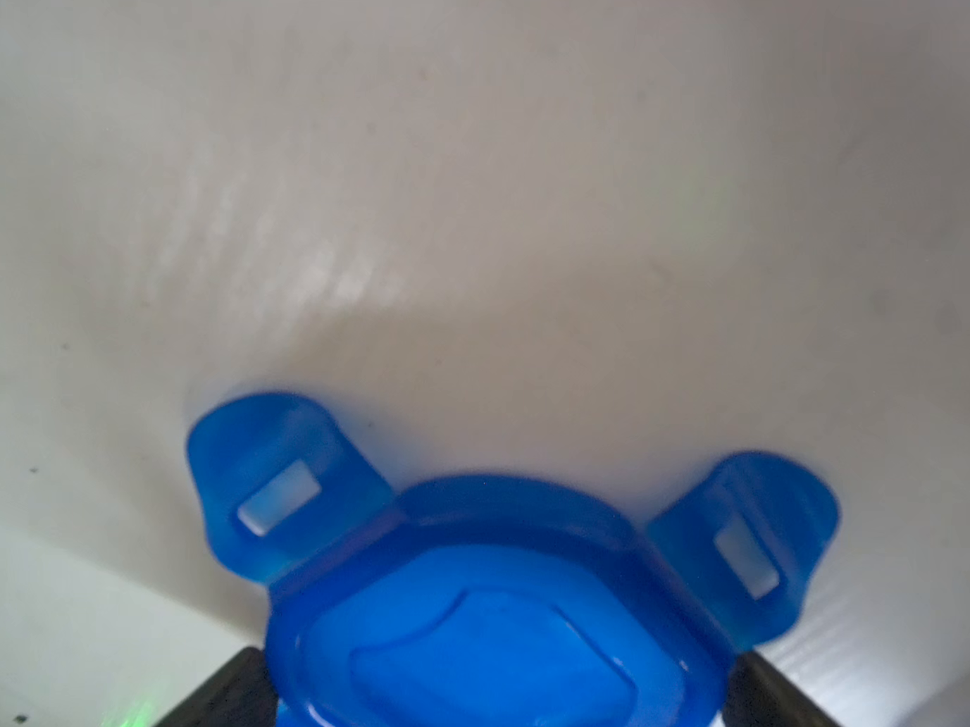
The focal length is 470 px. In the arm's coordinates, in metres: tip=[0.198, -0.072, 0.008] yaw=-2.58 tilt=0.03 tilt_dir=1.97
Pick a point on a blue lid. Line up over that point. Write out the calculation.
Blue lid: pixel (504, 646)
Spot straight below the gripper: (500, 673)
Error right in the picture ~ 0.001 m
Error up in the picture ~ 0.017 m
Picture right, in the arm's axes = (cos(yaw), sin(yaw)) = (cos(-2.58), sin(-2.58)) = (-0.846, -0.533)
Picture up, in the arm's axes = (-sin(yaw), cos(yaw)) = (0.533, -0.846)
Move = error right * picture right + error up * picture up = 0.001 * (-0.846, -0.533) + 0.017 * (0.533, -0.846) = (0.008, -0.015) m
Goal = tip + move = (0.198, -0.072) + (0.008, -0.015) = (0.206, -0.087) m
Distance to move = sqrt(0.008**2 + (-0.015)**2) = 0.017 m
Lined up before moving (within 0.02 m)? 0.017 < 0.02, so yes
